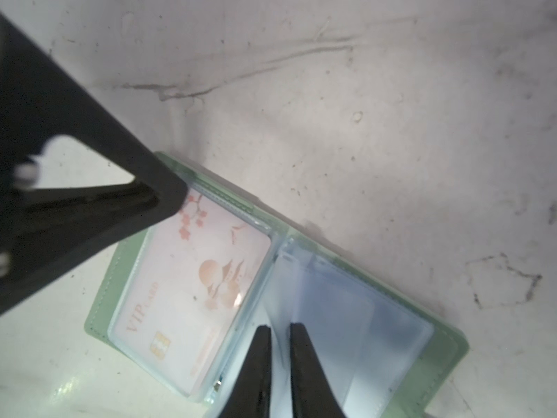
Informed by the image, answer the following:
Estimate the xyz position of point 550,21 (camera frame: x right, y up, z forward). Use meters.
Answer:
(0.094, 0.060, 0.080)

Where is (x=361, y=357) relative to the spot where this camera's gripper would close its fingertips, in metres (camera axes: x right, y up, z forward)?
(0.037, -0.013, 0.010)

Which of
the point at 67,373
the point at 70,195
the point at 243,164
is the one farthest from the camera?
the point at 67,373

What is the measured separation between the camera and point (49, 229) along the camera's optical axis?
0.224 feet

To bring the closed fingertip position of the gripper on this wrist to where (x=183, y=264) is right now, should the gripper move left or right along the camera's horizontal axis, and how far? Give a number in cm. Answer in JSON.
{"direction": "left", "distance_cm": 4.9}

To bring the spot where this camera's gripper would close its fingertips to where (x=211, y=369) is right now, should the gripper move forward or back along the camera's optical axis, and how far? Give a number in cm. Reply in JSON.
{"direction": "forward", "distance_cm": 2.8}

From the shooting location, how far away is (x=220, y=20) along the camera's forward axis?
105 millimetres

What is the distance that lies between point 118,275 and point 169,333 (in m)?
0.04

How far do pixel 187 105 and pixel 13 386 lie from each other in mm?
221

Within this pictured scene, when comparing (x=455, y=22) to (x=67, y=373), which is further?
(x=67, y=373)

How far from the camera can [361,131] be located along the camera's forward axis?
0.10 m

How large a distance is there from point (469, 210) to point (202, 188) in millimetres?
115

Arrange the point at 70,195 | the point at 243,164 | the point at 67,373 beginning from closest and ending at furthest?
the point at 70,195
the point at 243,164
the point at 67,373

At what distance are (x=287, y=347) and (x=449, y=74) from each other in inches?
4.80

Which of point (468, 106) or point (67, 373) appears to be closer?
point (468, 106)

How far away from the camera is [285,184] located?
0.11 metres

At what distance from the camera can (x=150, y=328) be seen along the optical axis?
13.0cm

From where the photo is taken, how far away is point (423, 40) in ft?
0.29

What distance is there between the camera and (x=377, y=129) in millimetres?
96

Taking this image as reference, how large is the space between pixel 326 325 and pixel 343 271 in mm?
25

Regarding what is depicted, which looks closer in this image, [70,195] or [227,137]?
[70,195]

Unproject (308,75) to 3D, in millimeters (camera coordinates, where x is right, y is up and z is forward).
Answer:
(13, 53, 99)

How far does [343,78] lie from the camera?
9.6cm

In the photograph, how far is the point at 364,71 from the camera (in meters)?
0.09

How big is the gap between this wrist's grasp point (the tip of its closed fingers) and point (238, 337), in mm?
32

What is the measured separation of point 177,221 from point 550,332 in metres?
0.16

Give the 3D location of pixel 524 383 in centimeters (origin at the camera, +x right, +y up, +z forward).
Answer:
(9.9, -6.5, 9.6)
